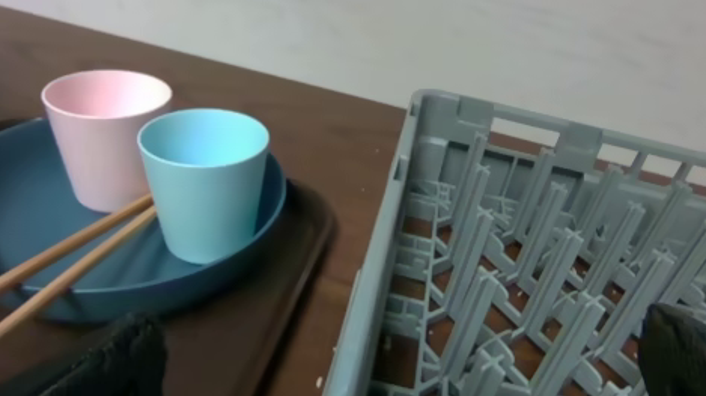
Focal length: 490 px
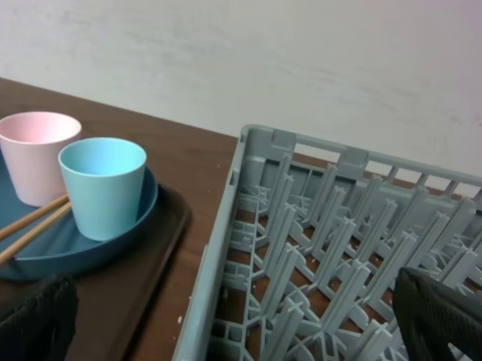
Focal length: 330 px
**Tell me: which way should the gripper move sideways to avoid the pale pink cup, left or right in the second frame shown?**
Right.

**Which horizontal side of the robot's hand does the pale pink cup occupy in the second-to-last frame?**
Left.

